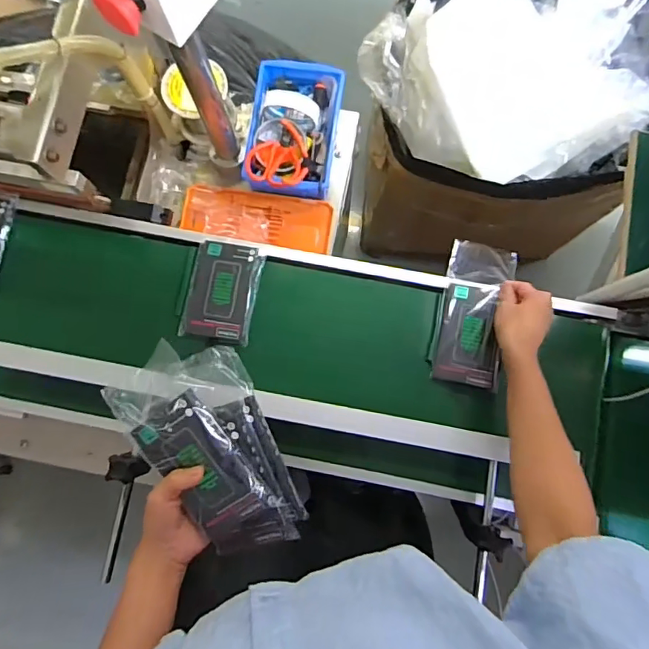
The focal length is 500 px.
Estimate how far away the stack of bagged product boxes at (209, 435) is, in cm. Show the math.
Edge pixels: (160, 339), (293, 540)
True size ≈ 23.5 cm
Apparent size = sqrt((293 - 160)^2 + (540 - 339)^2) = 241 px
Distance from the camera = focal length * true size / apparent size = 500 * 23.5 / 241 = 48.8 cm
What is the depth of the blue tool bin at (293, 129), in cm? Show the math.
Edge pixels: (303, 61), (281, 195)
True size ≈ 21.6 cm
Apparent size = sqrt((303 - 281)^2 + (195 - 61)^2) = 136 px
Distance from the camera = focal length * true size / apparent size = 500 * 21.6 / 136 = 79.4 cm
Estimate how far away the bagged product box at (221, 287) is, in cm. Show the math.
Edge pixels: (232, 243), (211, 340)
True size ≈ 14.0 cm
Apparent size = sqrt((232 - 211)^2 + (340 - 243)^2) = 99 px
Distance from the camera = focal length * true size / apparent size = 500 * 14.0 / 99 = 70.7 cm
